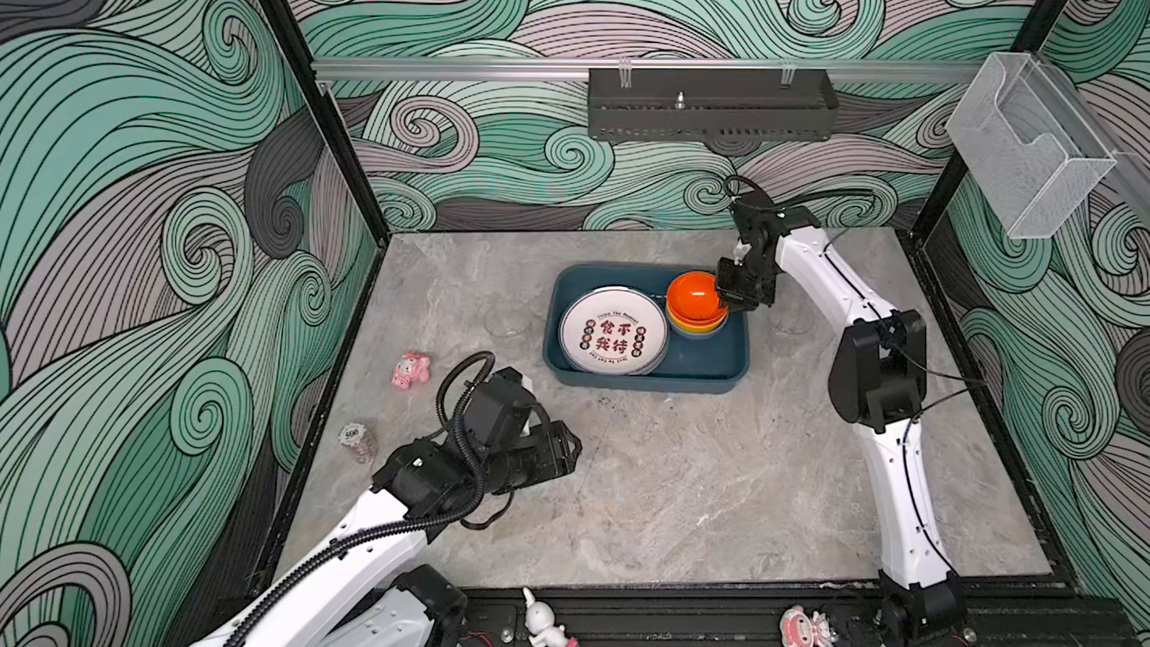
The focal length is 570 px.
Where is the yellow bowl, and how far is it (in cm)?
(689, 330), 103.0 cm
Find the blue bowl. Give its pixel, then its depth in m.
(681, 332), 1.030 m
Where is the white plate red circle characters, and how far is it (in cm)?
(616, 330), 104.4 cm
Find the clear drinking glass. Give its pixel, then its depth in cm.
(509, 324), 105.3 cm
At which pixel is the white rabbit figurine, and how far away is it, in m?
(544, 632), 0.722 m
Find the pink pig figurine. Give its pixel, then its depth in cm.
(802, 631), 72.2 cm
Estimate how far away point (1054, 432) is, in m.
0.90
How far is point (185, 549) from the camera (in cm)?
72.2
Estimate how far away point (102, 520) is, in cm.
61.1
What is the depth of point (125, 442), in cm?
64.3
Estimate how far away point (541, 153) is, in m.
1.15
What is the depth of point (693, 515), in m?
0.86
